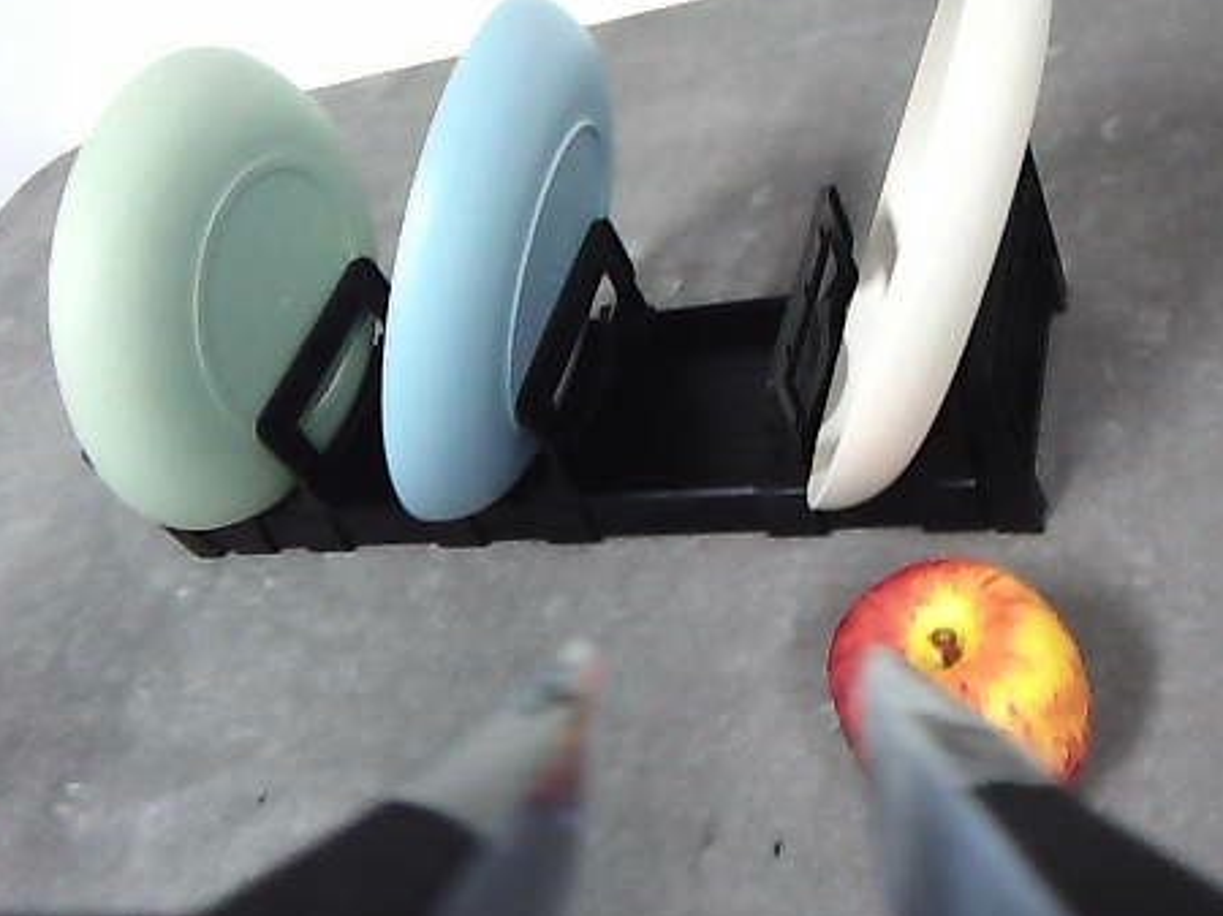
Which is closest to the camera between the plate @ (216, 216) and the apple?
The apple.
What is the maximum extent of the plate @ (216, 216)? In meters, please.
0.179 metres.
how far is the apple @ (971, 623) from the plate @ (216, 216) in real life
In meters, please.
0.319 metres.
